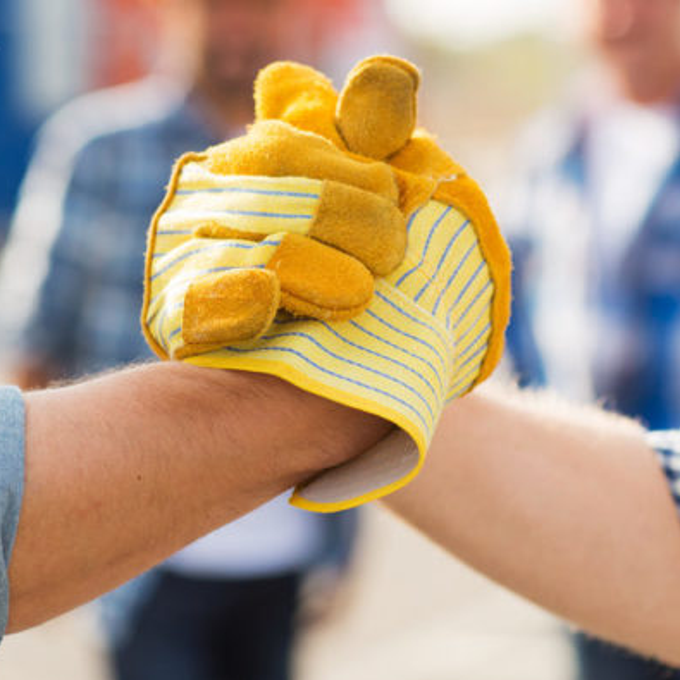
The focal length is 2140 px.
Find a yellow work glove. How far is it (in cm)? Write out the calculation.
Position in the image: (334, 264)
Edge pixels: (259, 78), (420, 463)
Span in pixels = √((420 − 259)² + (463 − 78)²) = 417 px
Real span ≈ 22.7 cm
Depth = focal length × real span / span in pixels = 2140 × 22.7 / 417 = 116.5 cm
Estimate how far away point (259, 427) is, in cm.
115.5
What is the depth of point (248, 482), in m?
1.172
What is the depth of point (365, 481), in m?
1.168
